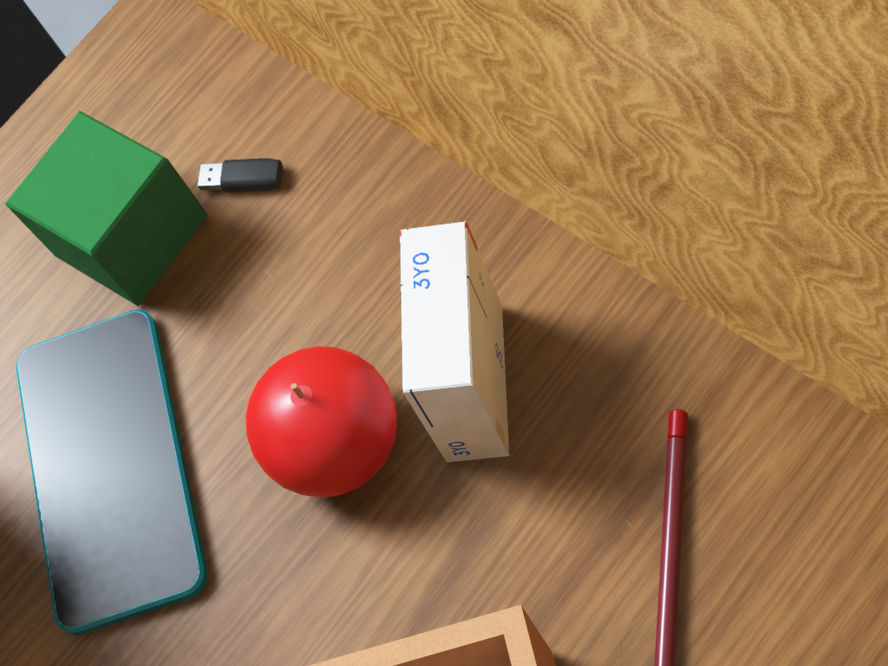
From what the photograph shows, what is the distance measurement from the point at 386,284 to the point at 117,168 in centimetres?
13.0

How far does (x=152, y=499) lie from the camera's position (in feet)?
2.193

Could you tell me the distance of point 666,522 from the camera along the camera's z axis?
617mm

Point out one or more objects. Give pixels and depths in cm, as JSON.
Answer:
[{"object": "block", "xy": [108, 207], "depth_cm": 67.9}, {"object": "box", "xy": [453, 342], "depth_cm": 58.8}]

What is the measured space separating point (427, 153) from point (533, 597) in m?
0.219

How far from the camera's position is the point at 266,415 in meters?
0.621

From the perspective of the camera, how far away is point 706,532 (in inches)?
24.38

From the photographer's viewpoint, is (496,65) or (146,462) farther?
(146,462)

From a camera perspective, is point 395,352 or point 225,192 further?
point 225,192

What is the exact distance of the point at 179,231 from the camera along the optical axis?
0.719 metres

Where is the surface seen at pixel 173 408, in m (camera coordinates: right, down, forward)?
(-0.121, 0.034, 0.691)

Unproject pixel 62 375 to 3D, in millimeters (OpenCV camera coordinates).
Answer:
(-174, 19, 704)

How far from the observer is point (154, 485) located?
0.671m

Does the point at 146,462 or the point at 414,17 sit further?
the point at 146,462

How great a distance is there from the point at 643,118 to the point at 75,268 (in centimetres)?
31.8

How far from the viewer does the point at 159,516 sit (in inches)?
26.16

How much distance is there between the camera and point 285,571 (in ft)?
2.134

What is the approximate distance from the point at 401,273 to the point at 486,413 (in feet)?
0.210
